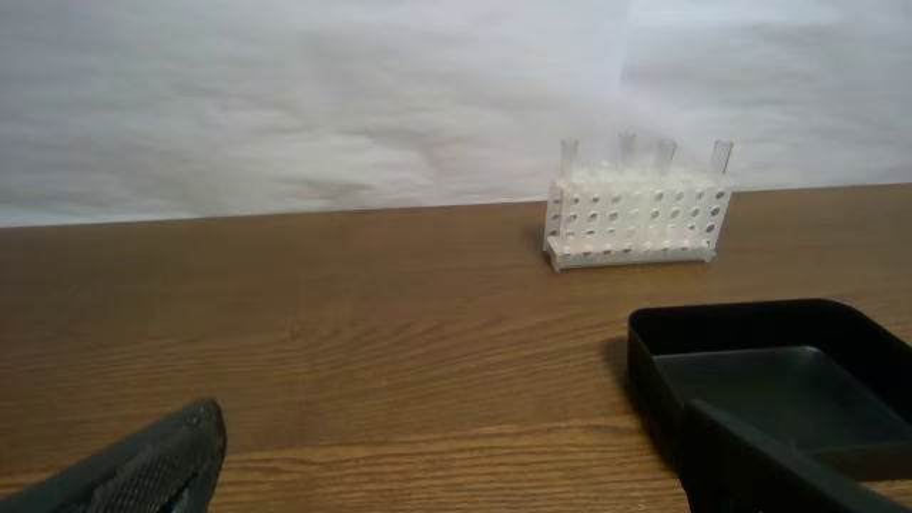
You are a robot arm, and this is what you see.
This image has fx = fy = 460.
Q: For the next grasp on the black tray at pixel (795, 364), shift left or shift right?
A: right
